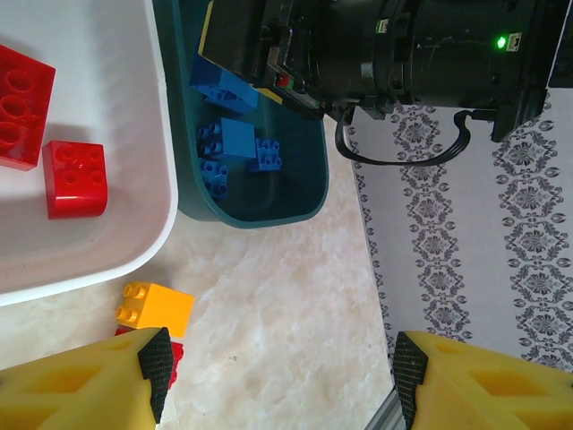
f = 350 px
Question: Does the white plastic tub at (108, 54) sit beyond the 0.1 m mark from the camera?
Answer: yes

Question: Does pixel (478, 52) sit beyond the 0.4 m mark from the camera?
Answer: no

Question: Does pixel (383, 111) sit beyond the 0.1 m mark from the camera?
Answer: yes

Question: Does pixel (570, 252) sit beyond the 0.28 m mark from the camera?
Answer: yes

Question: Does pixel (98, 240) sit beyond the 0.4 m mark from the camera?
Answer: no

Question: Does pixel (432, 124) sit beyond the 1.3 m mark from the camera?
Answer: no

